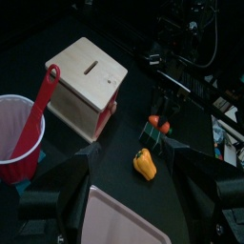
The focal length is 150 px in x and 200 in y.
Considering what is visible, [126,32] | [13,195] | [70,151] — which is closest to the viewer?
[13,195]

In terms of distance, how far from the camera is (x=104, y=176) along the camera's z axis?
1.223 feet

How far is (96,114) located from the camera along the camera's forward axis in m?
0.340

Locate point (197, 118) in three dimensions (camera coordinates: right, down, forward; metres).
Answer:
(0.329, -0.015, 0.649)

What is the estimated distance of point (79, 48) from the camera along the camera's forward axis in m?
0.386

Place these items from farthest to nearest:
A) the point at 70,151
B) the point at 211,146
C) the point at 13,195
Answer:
1. the point at 211,146
2. the point at 70,151
3. the point at 13,195

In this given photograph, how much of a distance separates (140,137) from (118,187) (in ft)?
0.451

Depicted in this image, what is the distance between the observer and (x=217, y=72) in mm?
836

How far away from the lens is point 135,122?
50.0 cm

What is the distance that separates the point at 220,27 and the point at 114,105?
692 mm

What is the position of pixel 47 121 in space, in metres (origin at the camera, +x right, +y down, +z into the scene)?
(-0.195, -0.003, 0.386)

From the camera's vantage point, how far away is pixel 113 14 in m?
0.821

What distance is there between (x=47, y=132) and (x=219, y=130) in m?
1.111

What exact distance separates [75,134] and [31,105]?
147 mm

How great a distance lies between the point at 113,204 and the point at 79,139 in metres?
0.152

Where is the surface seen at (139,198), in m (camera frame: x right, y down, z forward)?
(0.044, 0.144, 0.379)

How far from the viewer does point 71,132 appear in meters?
0.397

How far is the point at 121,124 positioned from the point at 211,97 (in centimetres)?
65.9

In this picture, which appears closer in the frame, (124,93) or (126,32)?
(124,93)

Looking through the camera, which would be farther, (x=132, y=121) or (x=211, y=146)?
(x=211, y=146)

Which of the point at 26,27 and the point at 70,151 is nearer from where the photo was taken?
the point at 70,151

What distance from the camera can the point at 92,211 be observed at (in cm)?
32.2

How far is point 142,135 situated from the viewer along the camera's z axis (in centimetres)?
45.1
